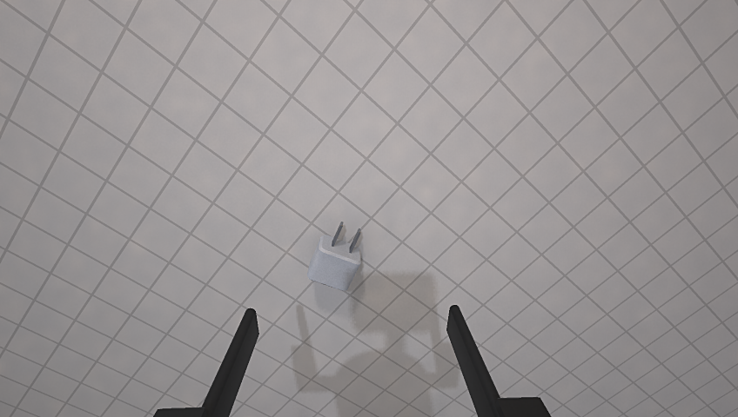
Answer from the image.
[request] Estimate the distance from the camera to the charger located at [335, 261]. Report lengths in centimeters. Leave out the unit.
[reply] 20.2
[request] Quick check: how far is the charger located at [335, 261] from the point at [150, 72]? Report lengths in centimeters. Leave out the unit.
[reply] 15.3
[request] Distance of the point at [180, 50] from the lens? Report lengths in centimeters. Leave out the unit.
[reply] 17.6
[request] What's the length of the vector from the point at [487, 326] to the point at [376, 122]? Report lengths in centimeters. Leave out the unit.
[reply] 18.7
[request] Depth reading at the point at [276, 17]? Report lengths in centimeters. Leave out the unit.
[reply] 17.3
